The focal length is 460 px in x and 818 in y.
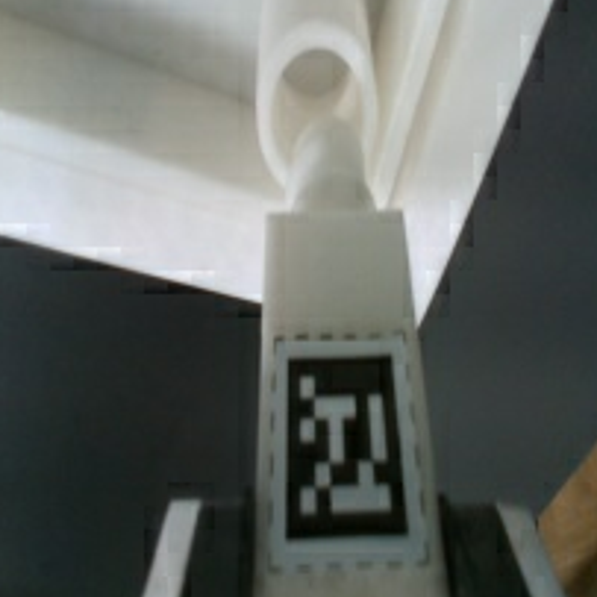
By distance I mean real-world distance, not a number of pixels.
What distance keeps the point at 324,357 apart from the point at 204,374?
0.493ft

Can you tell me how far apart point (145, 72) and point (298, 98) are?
0.048 m

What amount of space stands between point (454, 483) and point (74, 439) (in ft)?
0.679

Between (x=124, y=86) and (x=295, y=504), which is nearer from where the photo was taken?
(x=295, y=504)

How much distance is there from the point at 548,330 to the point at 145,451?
20.1 cm

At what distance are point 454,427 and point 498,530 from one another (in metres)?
0.183

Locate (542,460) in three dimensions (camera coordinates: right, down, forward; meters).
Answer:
(0.139, 0.052, 0.261)

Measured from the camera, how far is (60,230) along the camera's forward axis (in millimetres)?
142

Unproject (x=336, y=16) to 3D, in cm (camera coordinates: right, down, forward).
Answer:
(1.0, -4.1, 11.9)

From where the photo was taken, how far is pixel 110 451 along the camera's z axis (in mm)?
244

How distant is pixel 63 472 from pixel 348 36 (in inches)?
8.31

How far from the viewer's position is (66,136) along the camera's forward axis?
12.9 cm

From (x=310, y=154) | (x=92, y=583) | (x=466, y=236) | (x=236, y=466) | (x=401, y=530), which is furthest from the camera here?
(x=92, y=583)

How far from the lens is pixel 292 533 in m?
0.069

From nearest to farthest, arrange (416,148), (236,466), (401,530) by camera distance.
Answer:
(401,530) → (416,148) → (236,466)

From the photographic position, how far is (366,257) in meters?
0.083

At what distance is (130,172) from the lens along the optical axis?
13.4cm

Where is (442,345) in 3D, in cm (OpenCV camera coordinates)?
(6.7, 1.2, 21.5)

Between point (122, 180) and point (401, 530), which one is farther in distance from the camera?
point (122, 180)

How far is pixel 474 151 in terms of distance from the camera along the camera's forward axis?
132mm

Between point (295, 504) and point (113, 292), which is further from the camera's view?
point (113, 292)

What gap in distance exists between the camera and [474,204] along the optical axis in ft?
0.587

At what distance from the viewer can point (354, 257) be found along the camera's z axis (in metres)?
0.083
